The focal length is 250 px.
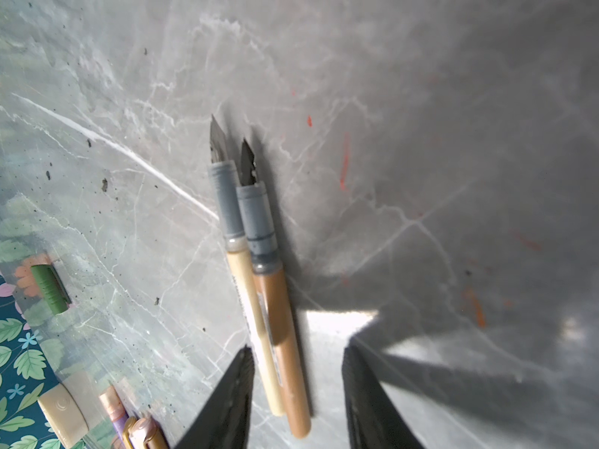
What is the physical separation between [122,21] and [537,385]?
188mm

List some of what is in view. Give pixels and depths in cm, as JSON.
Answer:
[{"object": "brown pen", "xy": [279, 311], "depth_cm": 9.6}, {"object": "cream pen", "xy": [252, 295], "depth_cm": 9.9}]

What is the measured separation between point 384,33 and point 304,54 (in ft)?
0.073

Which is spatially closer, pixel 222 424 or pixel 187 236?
pixel 222 424

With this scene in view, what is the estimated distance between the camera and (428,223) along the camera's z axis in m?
0.069

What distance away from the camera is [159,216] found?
137 millimetres

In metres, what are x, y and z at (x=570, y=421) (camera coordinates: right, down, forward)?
(0.070, 0.048, 0.068)

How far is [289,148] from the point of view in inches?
3.25

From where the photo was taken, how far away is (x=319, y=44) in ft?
0.224

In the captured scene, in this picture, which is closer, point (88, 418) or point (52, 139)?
point (52, 139)

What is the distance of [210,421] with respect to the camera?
0.063 m

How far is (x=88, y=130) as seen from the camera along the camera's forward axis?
5.85 inches

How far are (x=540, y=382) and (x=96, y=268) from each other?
27.9 centimetres

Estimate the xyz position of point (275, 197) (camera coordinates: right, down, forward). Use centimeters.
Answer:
(-0.8, -0.9, 9.2)

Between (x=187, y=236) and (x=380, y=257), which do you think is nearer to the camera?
(x=380, y=257)

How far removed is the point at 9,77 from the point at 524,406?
338 mm

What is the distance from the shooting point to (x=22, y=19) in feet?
0.484

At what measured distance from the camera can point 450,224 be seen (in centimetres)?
6.7
